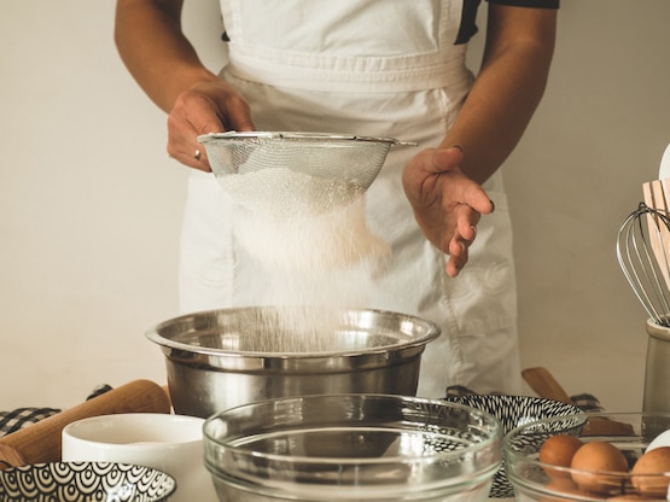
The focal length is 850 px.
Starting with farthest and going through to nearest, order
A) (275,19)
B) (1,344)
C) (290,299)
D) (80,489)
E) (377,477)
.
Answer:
(1,344)
(275,19)
(290,299)
(80,489)
(377,477)

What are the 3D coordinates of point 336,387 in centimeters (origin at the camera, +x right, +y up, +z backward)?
(0, -12, -72)

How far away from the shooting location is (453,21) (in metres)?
1.30

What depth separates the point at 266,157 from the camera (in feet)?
2.93

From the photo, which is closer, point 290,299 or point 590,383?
point 290,299

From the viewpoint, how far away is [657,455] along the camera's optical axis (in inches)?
23.6

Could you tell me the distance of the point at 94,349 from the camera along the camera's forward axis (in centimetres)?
179

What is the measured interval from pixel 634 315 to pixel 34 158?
4.33 feet

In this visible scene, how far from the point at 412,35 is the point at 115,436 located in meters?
0.78

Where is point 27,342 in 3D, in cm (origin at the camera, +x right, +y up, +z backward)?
(-64, -19, -177)

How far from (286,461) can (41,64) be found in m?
1.38

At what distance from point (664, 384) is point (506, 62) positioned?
0.67m

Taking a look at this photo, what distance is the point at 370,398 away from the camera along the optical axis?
0.69 m

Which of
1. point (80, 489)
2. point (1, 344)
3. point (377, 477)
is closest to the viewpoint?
point (377, 477)

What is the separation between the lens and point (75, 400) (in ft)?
5.90

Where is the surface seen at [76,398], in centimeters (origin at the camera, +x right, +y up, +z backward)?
(-54, -31, -180)

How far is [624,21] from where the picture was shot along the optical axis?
1.78 m

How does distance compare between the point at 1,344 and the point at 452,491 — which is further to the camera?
the point at 1,344

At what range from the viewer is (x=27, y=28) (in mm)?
1675

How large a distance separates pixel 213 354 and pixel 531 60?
0.80 m

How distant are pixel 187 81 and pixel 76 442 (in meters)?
0.70

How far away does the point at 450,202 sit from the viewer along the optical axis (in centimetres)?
97

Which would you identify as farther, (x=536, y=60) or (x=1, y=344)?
(x=1, y=344)
